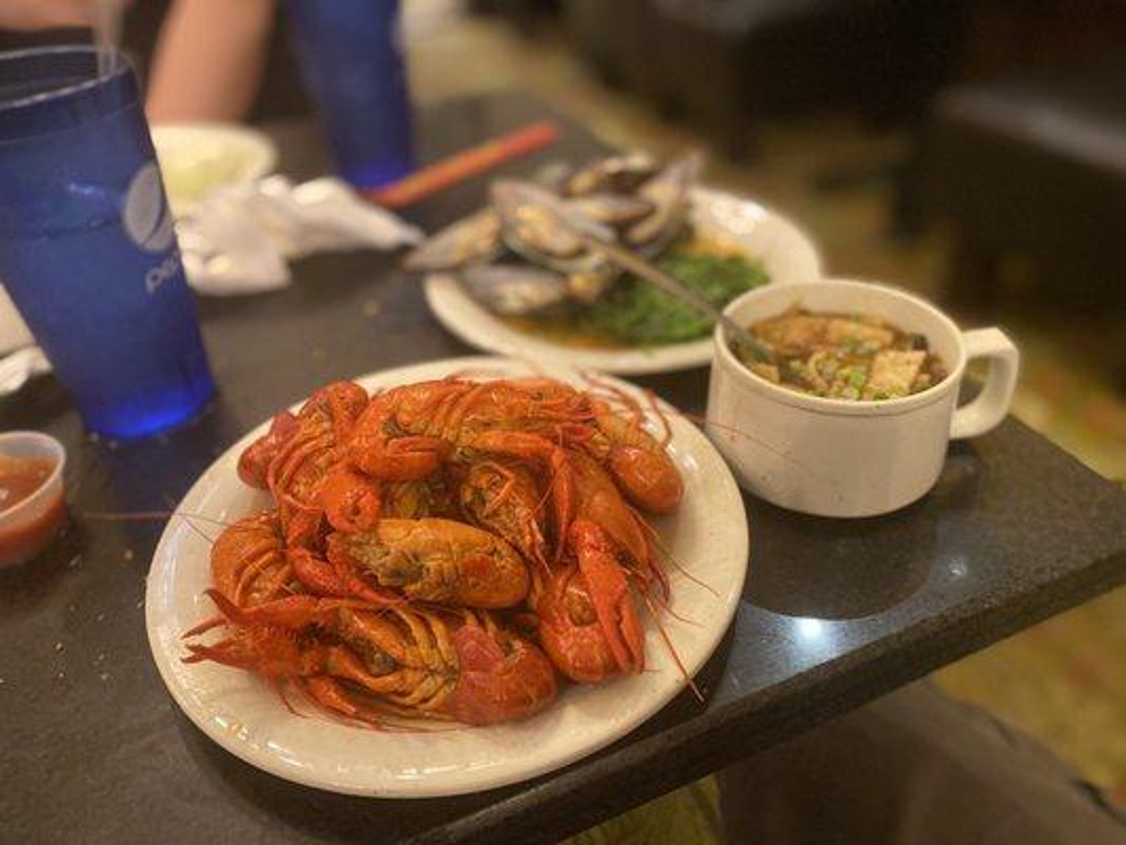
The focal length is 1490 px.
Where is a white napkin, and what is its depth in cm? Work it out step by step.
Position in the image: (277, 231)
Opposite edges: (180, 248), (415, 227)
Span in the image = √((415 − 180)² + (248 − 227)²) = 236 px
Real span ≈ 13.8 cm
Depth = focal length × real span ÷ span in the image = 1490 × 13.8 ÷ 236 = 87.1 cm
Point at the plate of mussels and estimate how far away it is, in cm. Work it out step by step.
Position in the image: (586, 288)
Opposite edges: (404, 267), (814, 246)
Span in the image = √((814 − 404)² + (267 − 246)²) = 411 px
Real span ≈ 22.6 cm
Depth = focal length × real span ÷ span in the image = 1490 × 22.6 ÷ 411 = 81.9 cm
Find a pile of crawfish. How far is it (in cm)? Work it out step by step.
Position in the image: (442, 548)
Opposite edges: (189, 632), (679, 497)
Span in the image = √((679 − 189)² + (632 − 497)²) = 508 px
Real span ≈ 20.6 cm
Depth = focal length × real span ÷ span in the image = 1490 × 20.6 ÷ 508 = 60.4 cm
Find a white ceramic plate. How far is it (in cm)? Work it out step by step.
Position in the image: (446, 750)
Opposite edges: (167, 683), (738, 598)
Span in the image = √((738 − 167)² + (683 − 598)²) = 577 px
Real span ≈ 22.1 cm
Depth = focal length × real span ÷ span in the image = 1490 × 22.1 ÷ 577 = 57.1 cm
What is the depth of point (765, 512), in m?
0.665
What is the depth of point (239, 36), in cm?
112.9
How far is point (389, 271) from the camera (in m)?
0.867
